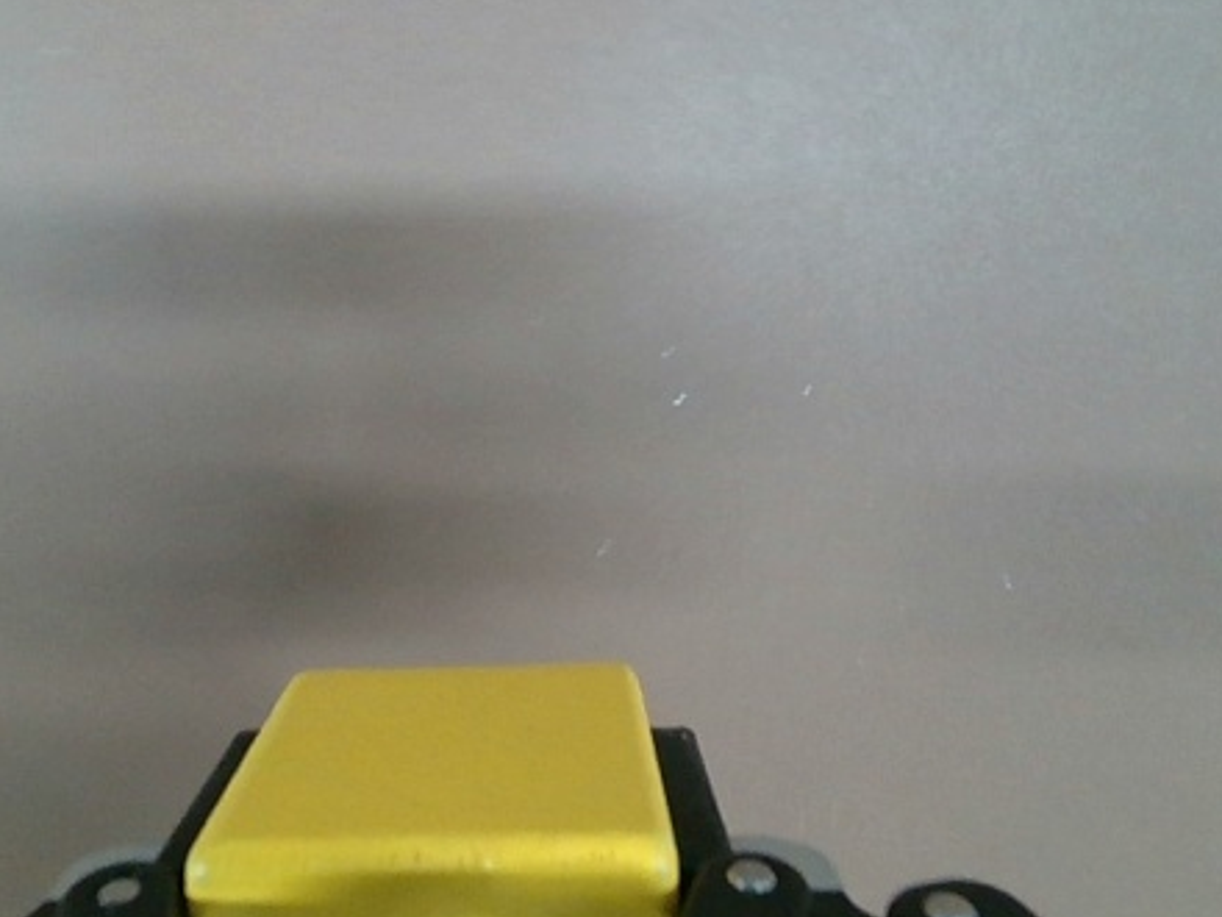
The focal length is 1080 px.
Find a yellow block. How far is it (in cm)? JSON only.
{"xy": [431, 862], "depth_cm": 10.9}
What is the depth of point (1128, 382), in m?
0.301
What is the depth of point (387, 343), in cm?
31.1
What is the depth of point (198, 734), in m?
0.337
